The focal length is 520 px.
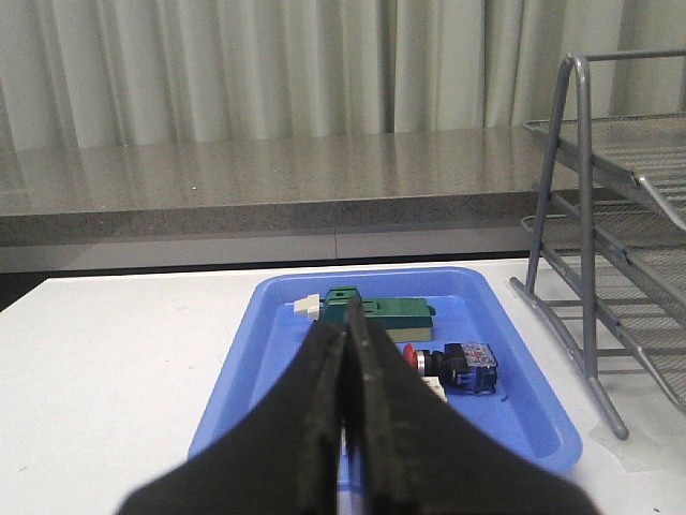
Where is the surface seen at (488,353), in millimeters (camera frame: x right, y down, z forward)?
(122, 102, 448)

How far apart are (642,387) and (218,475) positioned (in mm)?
475

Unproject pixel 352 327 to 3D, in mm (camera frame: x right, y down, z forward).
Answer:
(2, 20, 110)

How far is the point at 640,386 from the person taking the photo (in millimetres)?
446

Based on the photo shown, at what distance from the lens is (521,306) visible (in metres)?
0.59

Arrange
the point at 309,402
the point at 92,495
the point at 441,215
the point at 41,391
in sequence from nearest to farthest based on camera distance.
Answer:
1. the point at 309,402
2. the point at 92,495
3. the point at 41,391
4. the point at 441,215

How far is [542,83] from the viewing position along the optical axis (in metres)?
1.19

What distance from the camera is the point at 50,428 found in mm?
438

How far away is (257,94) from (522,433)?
1.00 metres

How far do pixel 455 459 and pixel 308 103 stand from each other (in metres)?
1.23

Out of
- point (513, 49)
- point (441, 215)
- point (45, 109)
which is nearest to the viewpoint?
point (441, 215)

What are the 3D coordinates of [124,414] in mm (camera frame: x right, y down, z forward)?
(-186, 153, 449)

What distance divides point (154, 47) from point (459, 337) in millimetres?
1041

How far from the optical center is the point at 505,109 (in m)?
1.20

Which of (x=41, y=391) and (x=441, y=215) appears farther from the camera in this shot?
(x=441, y=215)

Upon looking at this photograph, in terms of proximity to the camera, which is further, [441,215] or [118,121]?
[118,121]

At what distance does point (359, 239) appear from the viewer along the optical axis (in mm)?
731

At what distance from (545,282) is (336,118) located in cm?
75.5

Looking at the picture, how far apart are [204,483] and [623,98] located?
52.95 inches

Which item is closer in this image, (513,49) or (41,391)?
(41,391)

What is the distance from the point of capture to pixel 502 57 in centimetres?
115.7

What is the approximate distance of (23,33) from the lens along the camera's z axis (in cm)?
118.6

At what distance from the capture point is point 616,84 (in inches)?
46.62
